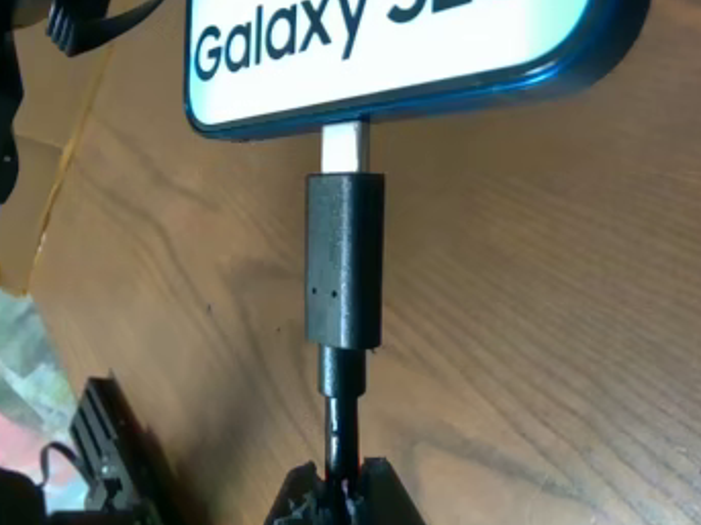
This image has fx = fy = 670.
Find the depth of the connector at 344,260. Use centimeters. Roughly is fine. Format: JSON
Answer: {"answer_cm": 9}
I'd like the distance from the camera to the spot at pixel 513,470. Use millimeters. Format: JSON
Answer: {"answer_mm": 284}
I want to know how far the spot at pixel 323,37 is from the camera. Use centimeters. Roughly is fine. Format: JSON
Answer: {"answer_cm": 8}
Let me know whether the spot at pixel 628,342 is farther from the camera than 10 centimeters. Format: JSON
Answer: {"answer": true}
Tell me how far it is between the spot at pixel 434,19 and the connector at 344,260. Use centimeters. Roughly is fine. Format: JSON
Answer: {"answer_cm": 3}
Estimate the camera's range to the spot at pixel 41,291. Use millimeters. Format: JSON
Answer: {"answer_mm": 845}
